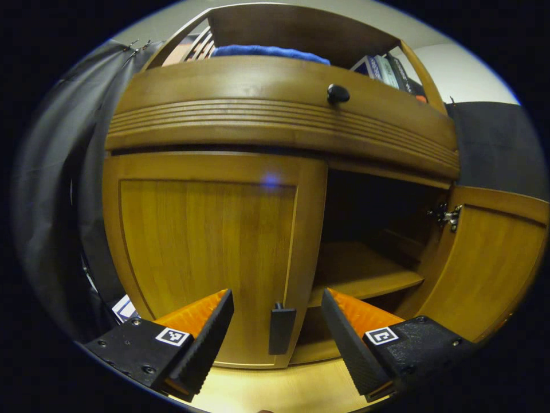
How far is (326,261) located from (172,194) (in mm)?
322

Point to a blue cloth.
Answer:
(269, 51)

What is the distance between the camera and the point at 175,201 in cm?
17.1

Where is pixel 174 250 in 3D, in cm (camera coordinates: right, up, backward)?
(-11.6, -5.6, -18.2)

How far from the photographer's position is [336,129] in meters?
0.16

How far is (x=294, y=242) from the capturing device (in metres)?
0.20

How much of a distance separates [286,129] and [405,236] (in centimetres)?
35.9

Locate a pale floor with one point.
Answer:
(278, 390)

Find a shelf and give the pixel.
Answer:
(364, 272)

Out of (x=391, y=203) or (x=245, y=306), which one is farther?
(x=391, y=203)

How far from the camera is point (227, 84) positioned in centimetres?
14.5

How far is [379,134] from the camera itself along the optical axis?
0.544ft

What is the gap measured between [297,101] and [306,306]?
0.937 feet

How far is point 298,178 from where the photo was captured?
0.18 metres

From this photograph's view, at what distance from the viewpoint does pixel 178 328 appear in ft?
0.24

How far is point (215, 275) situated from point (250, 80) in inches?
9.88

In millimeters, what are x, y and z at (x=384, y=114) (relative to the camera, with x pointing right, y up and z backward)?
(130, 126, -164)

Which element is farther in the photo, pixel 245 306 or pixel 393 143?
pixel 245 306

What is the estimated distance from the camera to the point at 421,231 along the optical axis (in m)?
0.28
